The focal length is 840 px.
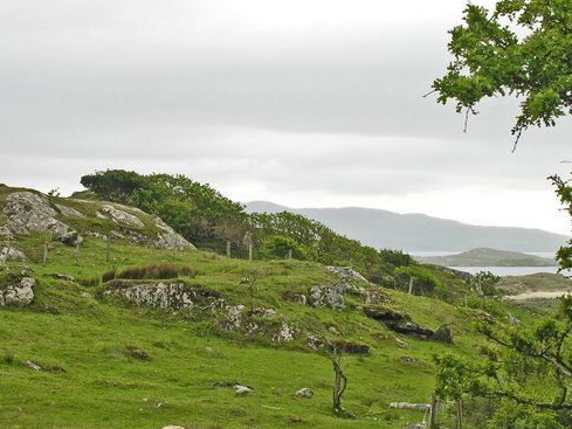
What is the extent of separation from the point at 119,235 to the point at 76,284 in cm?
2562

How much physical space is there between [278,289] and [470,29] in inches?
1584

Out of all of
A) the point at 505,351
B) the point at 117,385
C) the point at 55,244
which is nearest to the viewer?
the point at 505,351

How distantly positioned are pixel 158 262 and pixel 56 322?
16114mm

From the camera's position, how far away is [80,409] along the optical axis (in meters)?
27.1

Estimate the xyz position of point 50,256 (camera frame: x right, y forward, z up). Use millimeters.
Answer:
(-16545, 58152, -2978)

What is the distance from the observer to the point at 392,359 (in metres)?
42.8

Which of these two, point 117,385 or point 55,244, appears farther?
point 55,244

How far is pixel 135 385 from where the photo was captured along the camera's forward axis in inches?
1241

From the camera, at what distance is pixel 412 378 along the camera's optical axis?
4015cm

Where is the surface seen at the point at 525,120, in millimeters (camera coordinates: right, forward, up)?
(2802, 10124, 1075)

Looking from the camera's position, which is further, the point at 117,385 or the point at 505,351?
the point at 117,385

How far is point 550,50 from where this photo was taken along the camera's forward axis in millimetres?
9355

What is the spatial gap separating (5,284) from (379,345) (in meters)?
20.3

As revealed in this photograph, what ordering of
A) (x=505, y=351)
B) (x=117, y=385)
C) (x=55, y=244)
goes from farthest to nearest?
(x=55, y=244)
(x=117, y=385)
(x=505, y=351)

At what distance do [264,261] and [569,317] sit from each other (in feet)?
164

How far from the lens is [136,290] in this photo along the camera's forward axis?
45956mm

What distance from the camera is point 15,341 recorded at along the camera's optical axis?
117ft

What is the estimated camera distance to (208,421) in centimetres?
2727

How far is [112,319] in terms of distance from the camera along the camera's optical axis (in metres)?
42.4

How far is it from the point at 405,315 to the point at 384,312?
4.92 ft

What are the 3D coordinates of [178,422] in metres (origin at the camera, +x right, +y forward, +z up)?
(-3.55, 26.96, -6.86)
